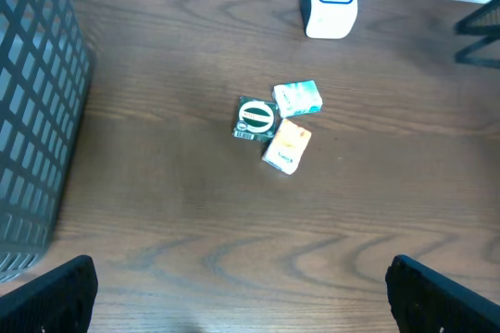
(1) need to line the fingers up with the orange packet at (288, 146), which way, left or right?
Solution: right
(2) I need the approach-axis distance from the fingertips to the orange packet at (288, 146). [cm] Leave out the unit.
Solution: 35.9
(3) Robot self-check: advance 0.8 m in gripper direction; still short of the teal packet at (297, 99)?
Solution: no
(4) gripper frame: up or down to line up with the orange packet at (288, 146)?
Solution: down
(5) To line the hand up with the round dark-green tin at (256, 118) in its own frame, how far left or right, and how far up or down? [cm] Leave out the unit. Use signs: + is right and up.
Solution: +2.5, -6.9
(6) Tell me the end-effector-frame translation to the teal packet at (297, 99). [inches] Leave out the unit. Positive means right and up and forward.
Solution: +3.7, -1.8, +16.6
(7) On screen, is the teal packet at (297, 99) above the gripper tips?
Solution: yes
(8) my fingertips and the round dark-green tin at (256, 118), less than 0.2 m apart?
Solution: no
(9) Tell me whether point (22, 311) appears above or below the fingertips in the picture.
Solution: below
